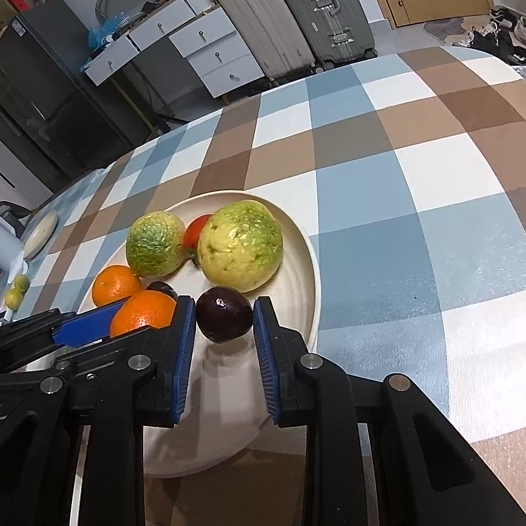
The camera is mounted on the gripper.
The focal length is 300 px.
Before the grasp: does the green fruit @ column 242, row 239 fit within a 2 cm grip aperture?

No.

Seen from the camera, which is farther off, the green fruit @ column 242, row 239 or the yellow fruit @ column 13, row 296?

The yellow fruit.

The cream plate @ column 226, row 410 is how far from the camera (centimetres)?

13.5 cm.

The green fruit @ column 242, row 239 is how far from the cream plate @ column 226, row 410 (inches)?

3.6 in.

